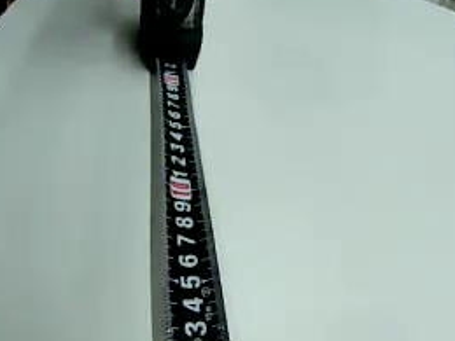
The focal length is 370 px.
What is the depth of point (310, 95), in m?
0.259
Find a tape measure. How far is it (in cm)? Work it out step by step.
Position in the image: (188, 278)
Endpoints: (153, 243), (212, 235)
Apparent size = sqrt((212 - 153)**2 + (243 - 235)**2) = 60 px
Actual size ~ 2.6 cm
Depth = focal length * actual size / apparent size = 370 * 2.6 / 60 = 16.0 cm
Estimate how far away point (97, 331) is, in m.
0.141
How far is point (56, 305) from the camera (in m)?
0.145
